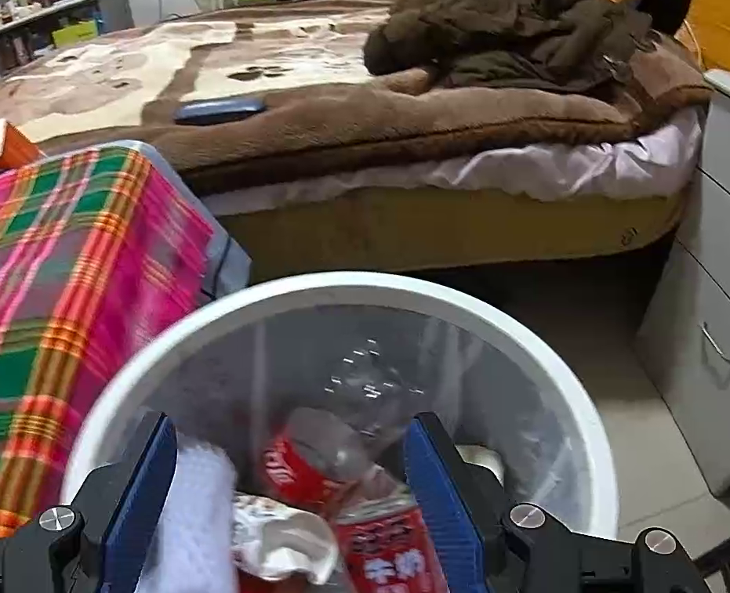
[INFO] point (324,113) to the crumpled wrapper at (289,537) dist: 21.1 inches
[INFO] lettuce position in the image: not in view
[INFO] the red can camera distance: 7.5 inches
[INFO] cola bottle position in the image: (297,467)
